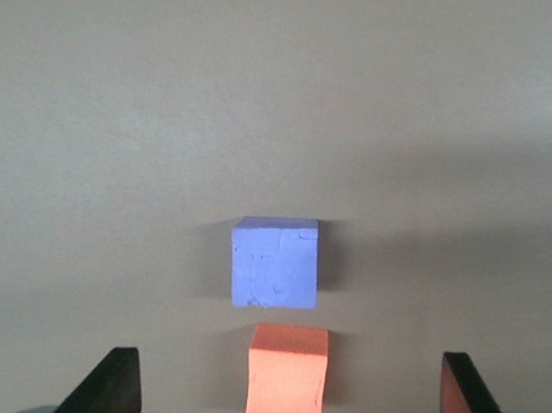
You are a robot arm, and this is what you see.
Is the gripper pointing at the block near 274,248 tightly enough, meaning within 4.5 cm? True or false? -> true
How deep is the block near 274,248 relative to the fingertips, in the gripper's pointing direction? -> About 0.206 m along the axis.
